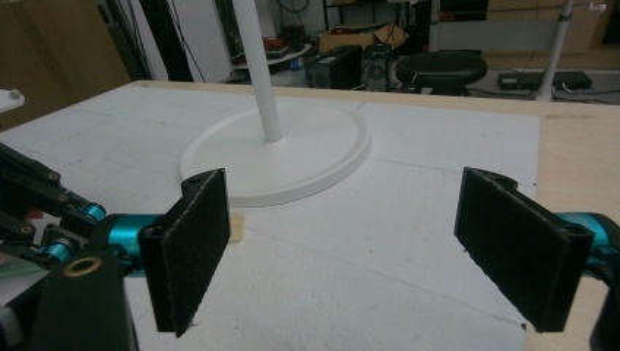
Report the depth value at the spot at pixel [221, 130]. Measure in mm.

Close to 389mm.

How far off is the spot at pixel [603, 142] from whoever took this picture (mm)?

The spot at pixel [603, 142] sits about 277mm away.

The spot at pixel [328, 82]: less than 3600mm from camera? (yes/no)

yes

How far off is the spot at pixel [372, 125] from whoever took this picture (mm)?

Approximately 363mm.

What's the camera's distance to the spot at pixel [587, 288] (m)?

It's roughly 0.170m from the lens.

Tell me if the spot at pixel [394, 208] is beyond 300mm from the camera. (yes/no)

no

